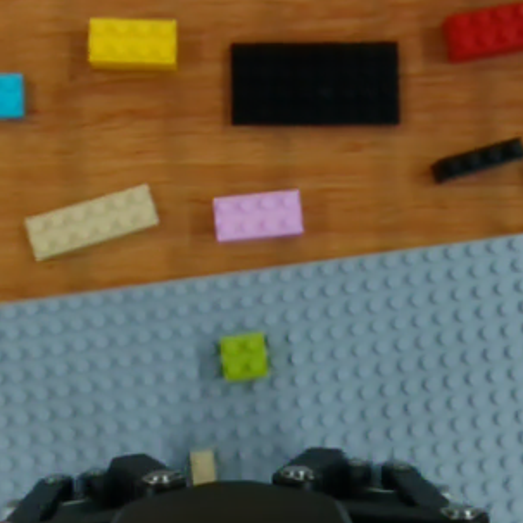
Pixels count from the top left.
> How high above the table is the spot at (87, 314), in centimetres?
approximately 0.0cm
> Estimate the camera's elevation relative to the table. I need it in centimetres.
approximately 29.5cm
